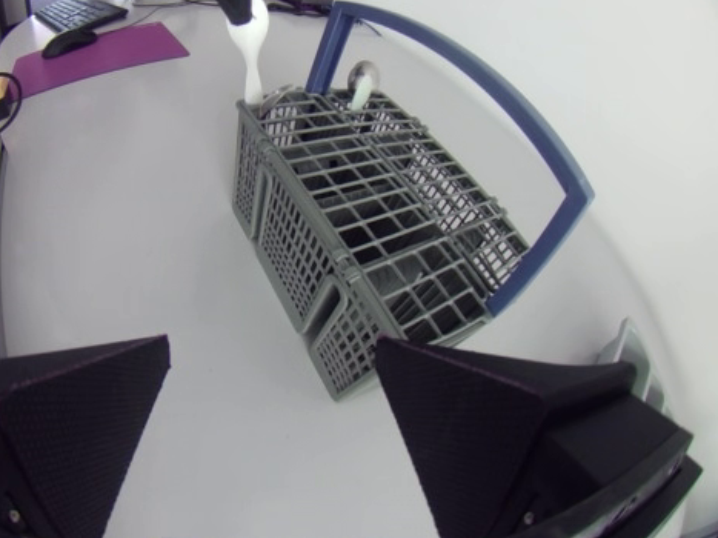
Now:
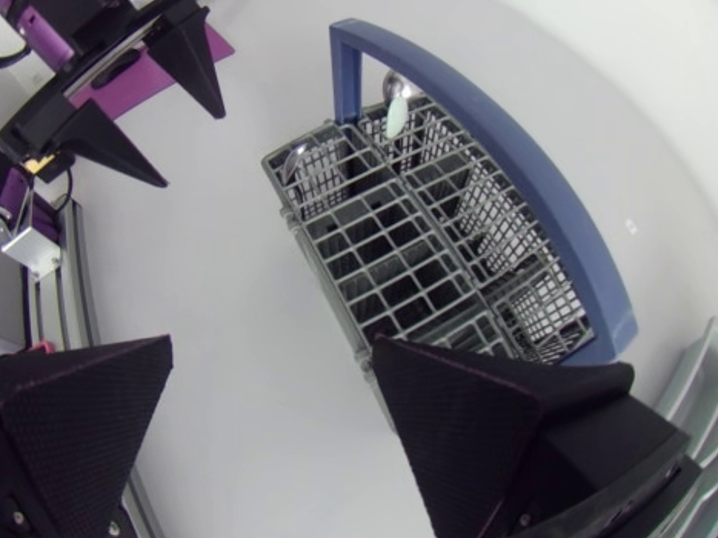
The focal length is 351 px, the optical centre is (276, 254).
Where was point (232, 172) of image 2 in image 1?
[174, 147]
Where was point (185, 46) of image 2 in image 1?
out of view
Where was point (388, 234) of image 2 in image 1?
[358, 171]
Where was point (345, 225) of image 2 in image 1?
[316, 155]
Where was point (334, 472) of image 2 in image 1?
[273, 452]
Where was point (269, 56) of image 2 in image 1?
[223, 64]
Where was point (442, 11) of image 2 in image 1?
[383, 64]
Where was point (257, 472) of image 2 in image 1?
[179, 452]
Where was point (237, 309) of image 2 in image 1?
[165, 268]
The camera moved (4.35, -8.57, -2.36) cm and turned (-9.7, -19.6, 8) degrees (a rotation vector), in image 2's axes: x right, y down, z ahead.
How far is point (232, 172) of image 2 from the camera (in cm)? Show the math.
In image 1: (174, 147)
Lens distortion: too large to triangulate
Depth by eye ≈ 40.5 cm
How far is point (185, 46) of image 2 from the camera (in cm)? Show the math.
In image 1: out of view, so can't triangulate
Depth by eye ≈ 19.2 cm
